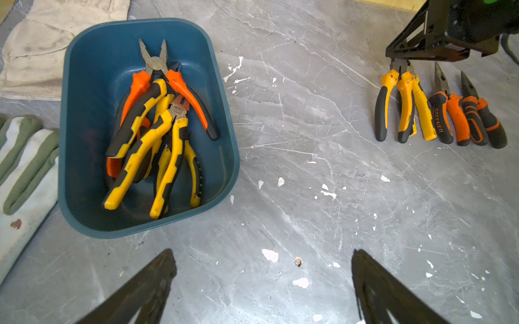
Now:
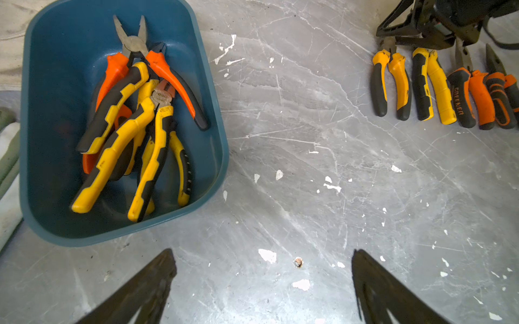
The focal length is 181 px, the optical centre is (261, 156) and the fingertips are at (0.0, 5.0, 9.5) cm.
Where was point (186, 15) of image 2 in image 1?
[202, 39]
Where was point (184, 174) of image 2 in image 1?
[196, 179]
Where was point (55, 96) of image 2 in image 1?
[86, 107]
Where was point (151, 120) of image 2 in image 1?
[168, 130]
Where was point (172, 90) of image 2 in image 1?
[187, 104]
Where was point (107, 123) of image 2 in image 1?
[133, 132]
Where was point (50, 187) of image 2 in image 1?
[81, 186]
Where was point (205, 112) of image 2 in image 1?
[215, 124]
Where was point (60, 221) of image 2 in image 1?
[89, 216]
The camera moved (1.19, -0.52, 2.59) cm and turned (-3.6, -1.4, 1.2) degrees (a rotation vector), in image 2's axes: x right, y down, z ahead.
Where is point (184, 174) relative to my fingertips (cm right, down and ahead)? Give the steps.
In image 1: (196, 179)
Lens distortion: small
With the camera's turn undone = (196, 179) rotated by (3.6, 1.4, -1.2) degrees = (202, 169)
Shift in x = 202 - 184 = 18 px
Pixels from centre = 202 - 261 = -59 px
Depth = (focal length * move right - pixels from centre * move ahead) / shift = (181 * 1.19 - (-59) * 2.59) / 18 = (215.39 - (-152.81)) / 18 = 368.2 / 18 = 20.5 cm
Right of the camera ~ -8.6 cm
Down from the camera ~ 1.9 cm
Offset = (right, down, depth) - fingertips = (-8.6, 1.9, 20.5) - (0.0, 5.0, 9.5) = (-8.6, -3.1, 11.0) cm
Between the fingers? no
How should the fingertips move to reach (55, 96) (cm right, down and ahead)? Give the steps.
In image 1: (86, 107)
Lens distortion: small
With the camera's turn undone = (86, 107) rotated by (3.6, 1.4, -1.2) degrees = (90, 100)
Shift in x = 90 - 55 = 35 px
Pixels from centre = 90 - 261 = -171 px
Depth = (focal length * move right - pixels from centre * move ahead) / shift = (181 * 1.19 - (-171) * 2.59) / 35 = (215.39 - (-442.89)) / 35 = 658.28 / 35 = 18.8 cm
Right of the camera ~ -21.4 cm
Down from the camera ~ -5.9 cm
Offset = (right, down, depth) - fingertips = (-21.4, -5.9, 18.8) - (0.0, 5.0, 9.5) = (-21.4, -10.9, 9.3) cm
Between the fingers? no
